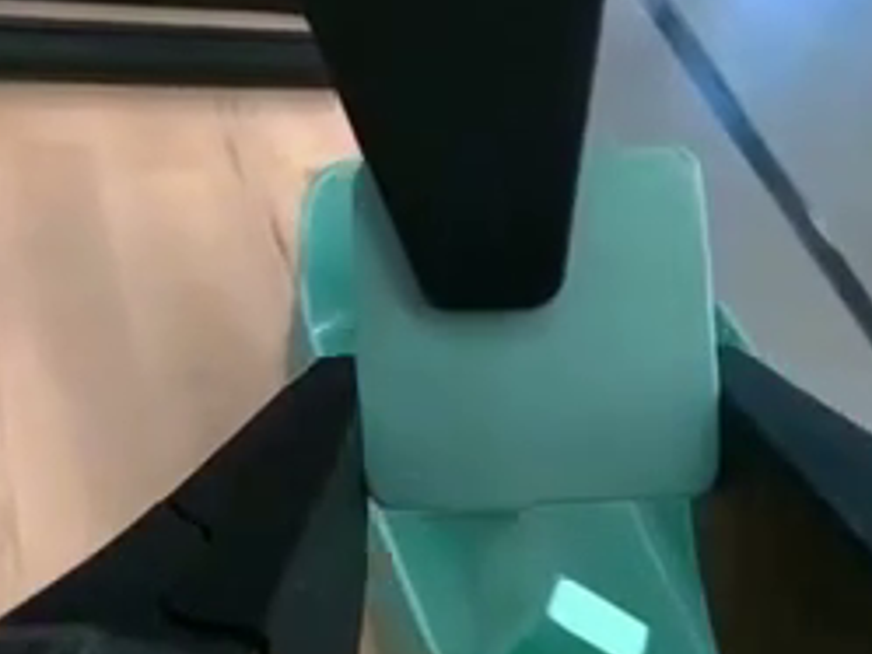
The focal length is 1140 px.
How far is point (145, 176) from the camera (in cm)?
45.9
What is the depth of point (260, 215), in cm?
46.6
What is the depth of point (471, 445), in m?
0.093
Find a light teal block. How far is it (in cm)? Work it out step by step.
Position in the image: (544, 407)
Edge pixels: (354, 345), (714, 317)
Span in pixels = sqrt((714 - 354)^2 + (345 - 317)^2) = 361 px
Real span: about 3.0 cm
Distance from the camera = focal length * real span / span in pixels = 1140 * 3.0 / 361 = 9.5 cm
